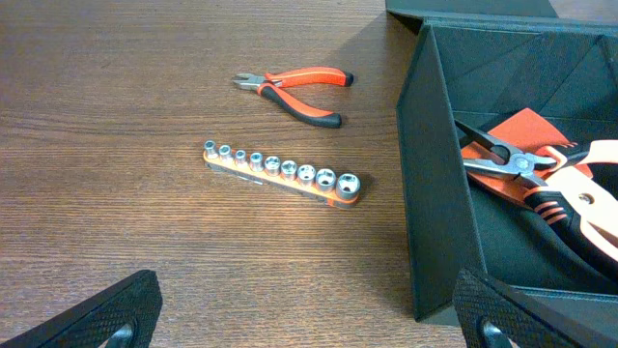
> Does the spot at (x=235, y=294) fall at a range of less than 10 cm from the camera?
No
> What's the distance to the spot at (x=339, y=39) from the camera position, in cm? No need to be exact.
34
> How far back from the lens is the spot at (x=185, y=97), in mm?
292
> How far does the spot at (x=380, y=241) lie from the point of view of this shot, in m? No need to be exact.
0.22
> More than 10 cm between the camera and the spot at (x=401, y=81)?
Yes
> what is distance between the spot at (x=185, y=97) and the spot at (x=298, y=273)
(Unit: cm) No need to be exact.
20
